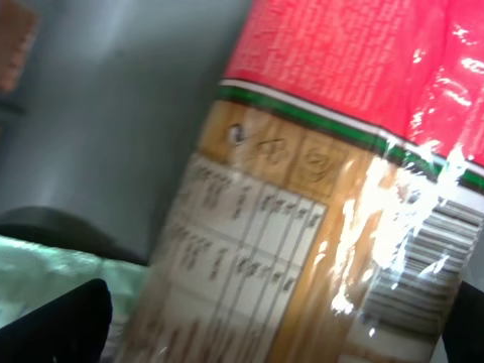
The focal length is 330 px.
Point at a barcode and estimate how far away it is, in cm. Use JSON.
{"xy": [410, 295], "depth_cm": 7.9}
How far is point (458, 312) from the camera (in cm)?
8.2
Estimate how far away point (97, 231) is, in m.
0.117
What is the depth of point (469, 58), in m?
0.076
